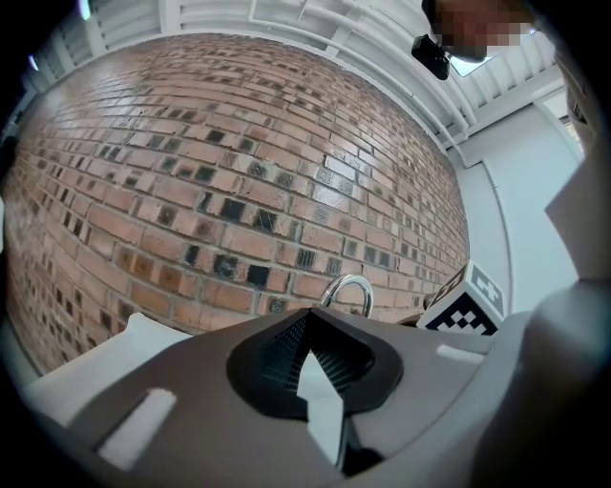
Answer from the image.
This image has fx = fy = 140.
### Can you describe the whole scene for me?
A wide fisheye view looks past a grey gripper with a black ridged part toward a wall of reddish-brown brick with dark patches. A metal loop and a block with a black-and-white marker pattern show just beyond the gripper. White beams and pipes run overhead, and part of a person with a blurred-out face is at the upper right.

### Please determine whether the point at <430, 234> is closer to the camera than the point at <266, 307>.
No.

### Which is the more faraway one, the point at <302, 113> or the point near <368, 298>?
The point at <302, 113>.

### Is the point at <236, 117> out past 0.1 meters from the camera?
Yes.

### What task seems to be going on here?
The gripper seems to be held up or moved around near a brick wall, but the exact task isn't clear.

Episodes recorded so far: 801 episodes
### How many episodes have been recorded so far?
801 episodes

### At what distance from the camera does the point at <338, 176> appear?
0.415 meters.

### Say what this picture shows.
It shows a fisheye view from a gripper facing a brick wall, with a patterned black-and-white block, a metal loop and part of a person in view.

